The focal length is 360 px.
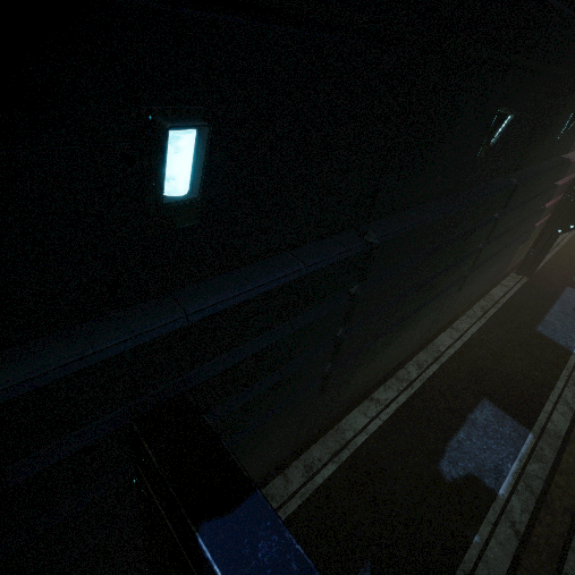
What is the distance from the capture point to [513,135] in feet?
23.0

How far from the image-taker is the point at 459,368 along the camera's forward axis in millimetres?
11669

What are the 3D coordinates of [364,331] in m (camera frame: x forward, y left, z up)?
(6.73, -1.43, -0.79)

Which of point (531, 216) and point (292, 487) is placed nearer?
point (292, 487)

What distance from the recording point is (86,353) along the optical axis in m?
2.81

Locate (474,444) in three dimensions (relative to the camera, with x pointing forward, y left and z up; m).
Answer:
(9.63, -4.88, -4.03)

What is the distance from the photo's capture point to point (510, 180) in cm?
842

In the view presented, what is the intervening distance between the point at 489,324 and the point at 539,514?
667cm

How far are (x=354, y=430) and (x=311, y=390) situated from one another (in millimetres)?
3607

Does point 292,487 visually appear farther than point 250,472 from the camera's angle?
Yes

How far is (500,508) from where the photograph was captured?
8.46 meters

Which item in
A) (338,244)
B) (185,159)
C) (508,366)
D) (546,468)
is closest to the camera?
(185,159)

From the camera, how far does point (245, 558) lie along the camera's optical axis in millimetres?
2824

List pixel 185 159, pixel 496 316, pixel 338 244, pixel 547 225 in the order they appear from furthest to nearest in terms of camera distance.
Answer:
pixel 547 225 → pixel 496 316 → pixel 338 244 → pixel 185 159

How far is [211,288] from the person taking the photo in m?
3.57

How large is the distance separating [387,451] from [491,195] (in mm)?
6451

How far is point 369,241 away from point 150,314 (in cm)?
311

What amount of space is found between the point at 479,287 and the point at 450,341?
2.98m

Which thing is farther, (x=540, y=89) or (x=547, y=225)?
(x=547, y=225)

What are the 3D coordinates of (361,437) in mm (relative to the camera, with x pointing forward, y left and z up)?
(9274, -1843, -3675)

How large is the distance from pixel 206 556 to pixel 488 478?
8.62 m

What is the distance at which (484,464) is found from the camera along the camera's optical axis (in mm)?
9232

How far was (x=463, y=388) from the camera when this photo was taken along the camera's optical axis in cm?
1103
